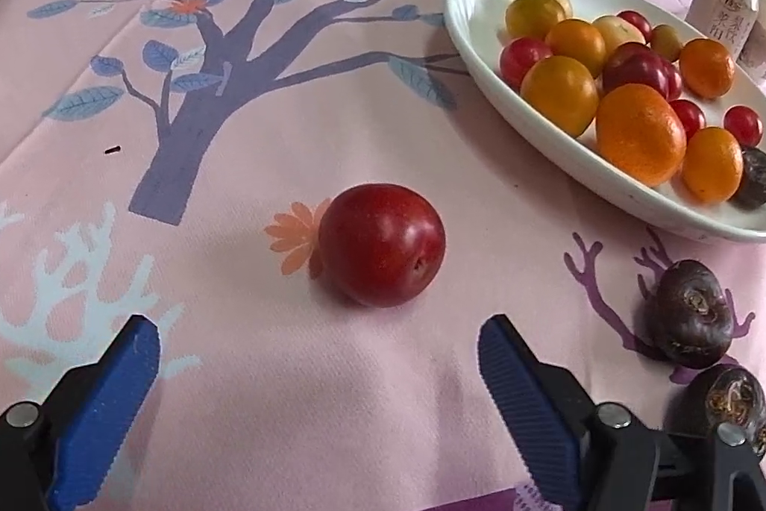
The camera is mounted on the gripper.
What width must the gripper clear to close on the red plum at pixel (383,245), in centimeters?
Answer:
4.0
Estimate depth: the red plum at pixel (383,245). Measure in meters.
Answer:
0.128
